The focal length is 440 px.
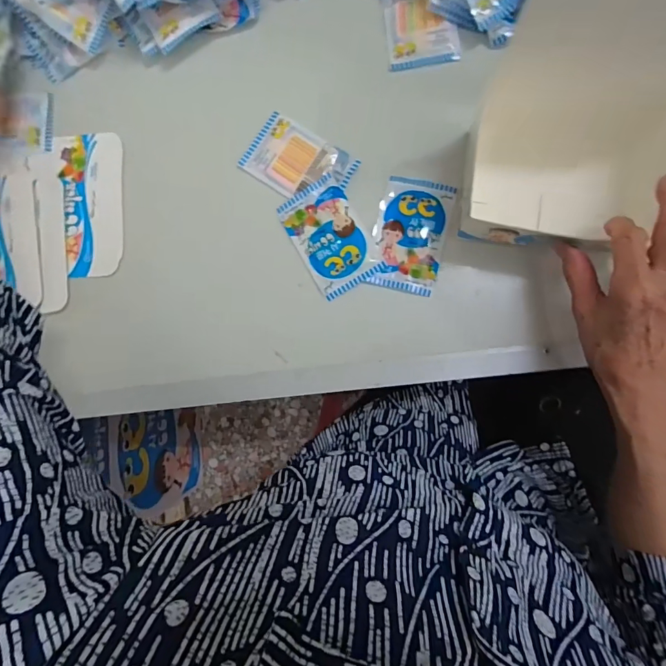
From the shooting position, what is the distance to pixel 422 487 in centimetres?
34.4

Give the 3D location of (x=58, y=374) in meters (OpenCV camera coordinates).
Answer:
(-0.268, 0.041, 0.428)

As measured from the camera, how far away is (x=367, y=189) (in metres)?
0.414

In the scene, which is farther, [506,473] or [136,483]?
[136,483]

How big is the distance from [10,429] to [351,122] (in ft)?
1.214

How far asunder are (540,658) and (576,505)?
24.8 cm

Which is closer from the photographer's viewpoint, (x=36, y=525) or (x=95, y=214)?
(x=36, y=525)

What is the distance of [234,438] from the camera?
42.14 inches

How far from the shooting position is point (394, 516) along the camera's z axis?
296mm

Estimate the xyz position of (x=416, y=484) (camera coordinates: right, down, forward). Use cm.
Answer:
(6.6, 12.0, 34.7)

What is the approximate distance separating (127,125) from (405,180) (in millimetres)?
286

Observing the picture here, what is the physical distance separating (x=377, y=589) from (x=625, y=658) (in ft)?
0.538

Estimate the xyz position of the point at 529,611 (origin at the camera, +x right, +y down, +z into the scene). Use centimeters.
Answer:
(11.8, 16.8, 26.3)

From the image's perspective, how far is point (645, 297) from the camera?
0.940 ft

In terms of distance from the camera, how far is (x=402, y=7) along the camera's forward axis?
0.418 m

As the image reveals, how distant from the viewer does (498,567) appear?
28.3 cm

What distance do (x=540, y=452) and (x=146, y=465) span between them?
2.269 feet

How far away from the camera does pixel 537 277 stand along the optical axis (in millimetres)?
402

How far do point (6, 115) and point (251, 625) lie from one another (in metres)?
0.522

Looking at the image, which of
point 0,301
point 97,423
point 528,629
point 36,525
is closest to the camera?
point 36,525

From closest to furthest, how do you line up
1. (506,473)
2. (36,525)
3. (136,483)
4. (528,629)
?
(36,525), (528,629), (506,473), (136,483)

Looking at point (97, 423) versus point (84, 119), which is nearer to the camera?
point (84, 119)

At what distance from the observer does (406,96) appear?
413 mm
